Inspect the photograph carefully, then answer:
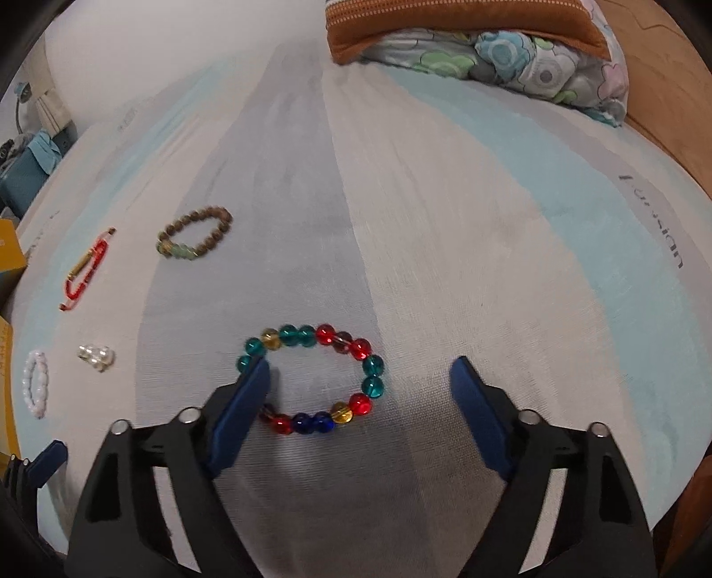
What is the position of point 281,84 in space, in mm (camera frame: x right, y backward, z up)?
(-174, -438, 433)

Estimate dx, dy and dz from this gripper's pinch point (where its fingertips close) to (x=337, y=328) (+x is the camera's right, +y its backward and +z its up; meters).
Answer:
(-0.014, -0.006, 0.017)

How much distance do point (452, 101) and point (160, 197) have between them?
0.415 meters

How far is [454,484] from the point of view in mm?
94

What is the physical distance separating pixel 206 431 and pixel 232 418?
11 mm

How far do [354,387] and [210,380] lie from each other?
0.075 meters

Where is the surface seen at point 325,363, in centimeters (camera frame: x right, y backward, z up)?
(-1.8, -12.7, -3.5)

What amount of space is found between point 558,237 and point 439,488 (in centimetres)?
18.2

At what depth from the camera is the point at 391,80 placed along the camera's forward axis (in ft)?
1.345

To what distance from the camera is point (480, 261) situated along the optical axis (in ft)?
0.508

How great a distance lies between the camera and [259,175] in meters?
0.215

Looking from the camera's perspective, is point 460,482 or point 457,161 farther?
point 457,161

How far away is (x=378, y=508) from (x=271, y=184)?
0.229 m

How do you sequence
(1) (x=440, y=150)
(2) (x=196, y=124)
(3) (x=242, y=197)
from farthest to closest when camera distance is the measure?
(2) (x=196, y=124)
(1) (x=440, y=150)
(3) (x=242, y=197)

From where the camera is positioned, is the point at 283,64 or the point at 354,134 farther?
the point at 283,64

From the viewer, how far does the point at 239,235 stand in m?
0.172

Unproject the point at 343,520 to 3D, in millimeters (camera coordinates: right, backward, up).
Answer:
(-9, -87, -100)

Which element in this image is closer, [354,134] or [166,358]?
[166,358]

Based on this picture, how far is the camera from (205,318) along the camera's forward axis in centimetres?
13.9

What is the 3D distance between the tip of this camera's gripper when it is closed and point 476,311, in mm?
65

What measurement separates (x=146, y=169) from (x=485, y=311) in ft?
1.464

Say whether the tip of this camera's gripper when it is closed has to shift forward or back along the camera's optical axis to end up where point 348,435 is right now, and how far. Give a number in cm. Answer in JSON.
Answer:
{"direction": "back", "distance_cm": 2.0}

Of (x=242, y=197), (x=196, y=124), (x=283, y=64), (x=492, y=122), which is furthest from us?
(x=283, y=64)

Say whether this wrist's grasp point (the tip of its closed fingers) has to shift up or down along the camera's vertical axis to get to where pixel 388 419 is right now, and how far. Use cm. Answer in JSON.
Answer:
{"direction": "down", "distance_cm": 2.1}

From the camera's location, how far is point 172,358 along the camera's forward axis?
125mm

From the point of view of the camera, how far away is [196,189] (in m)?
0.214

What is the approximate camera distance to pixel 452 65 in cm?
44.1
